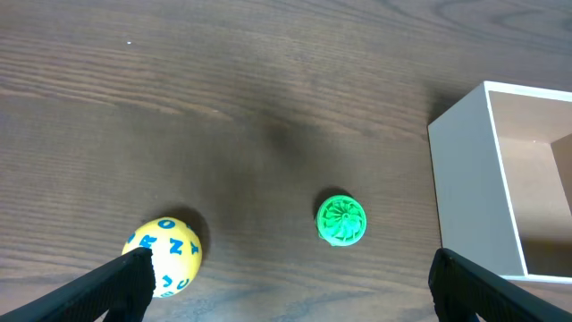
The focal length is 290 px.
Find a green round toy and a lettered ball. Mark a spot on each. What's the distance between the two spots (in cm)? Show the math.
Green round toy: pixel (340, 217), depth ≈ 29.7 cm
Lettered ball: pixel (165, 235), depth ≈ 24.0 cm
Gap in the image plane ≈ 15.6 cm
Depth gap = 29.7 − 24.0 = 5.7 cm
Distance = √(gap in the image plane² + depth gap²) = √(15.6² + 5.7²) = 16.6 cm
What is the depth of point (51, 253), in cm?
27.5
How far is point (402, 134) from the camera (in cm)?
37.9
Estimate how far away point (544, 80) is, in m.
0.451
